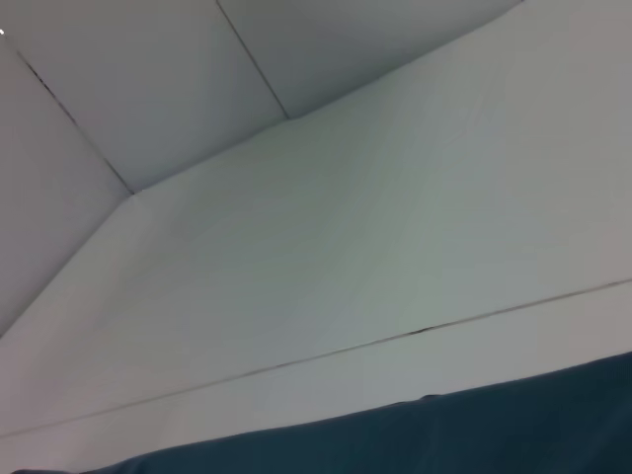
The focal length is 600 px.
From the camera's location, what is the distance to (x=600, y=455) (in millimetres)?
256

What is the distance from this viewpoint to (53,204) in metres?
1.056

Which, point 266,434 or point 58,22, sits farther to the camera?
point 58,22

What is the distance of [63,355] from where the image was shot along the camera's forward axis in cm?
70.6

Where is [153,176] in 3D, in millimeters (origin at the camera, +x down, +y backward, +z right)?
(-122, -1153, -322)

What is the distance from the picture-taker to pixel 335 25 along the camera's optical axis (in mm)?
893

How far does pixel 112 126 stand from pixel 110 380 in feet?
2.153

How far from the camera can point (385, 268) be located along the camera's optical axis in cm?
47.1

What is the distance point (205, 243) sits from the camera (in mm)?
744

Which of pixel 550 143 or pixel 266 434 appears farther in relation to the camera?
pixel 550 143

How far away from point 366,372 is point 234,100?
72.4 centimetres

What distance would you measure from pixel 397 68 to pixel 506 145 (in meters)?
0.412

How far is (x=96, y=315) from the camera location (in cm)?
75.4

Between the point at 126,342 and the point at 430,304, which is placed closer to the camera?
the point at 430,304

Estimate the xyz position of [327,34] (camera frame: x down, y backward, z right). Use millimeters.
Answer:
(-309, -903, 9)

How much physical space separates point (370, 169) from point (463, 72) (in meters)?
0.192

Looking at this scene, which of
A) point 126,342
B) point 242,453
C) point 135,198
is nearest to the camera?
point 242,453

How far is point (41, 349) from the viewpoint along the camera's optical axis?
76.4cm

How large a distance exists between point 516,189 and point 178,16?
696 mm

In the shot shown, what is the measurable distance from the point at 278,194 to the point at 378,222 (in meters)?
0.235

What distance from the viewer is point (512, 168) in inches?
19.24

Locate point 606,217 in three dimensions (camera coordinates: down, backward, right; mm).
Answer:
(-14, -379, 179)

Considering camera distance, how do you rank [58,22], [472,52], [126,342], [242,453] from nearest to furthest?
[242,453], [126,342], [472,52], [58,22]
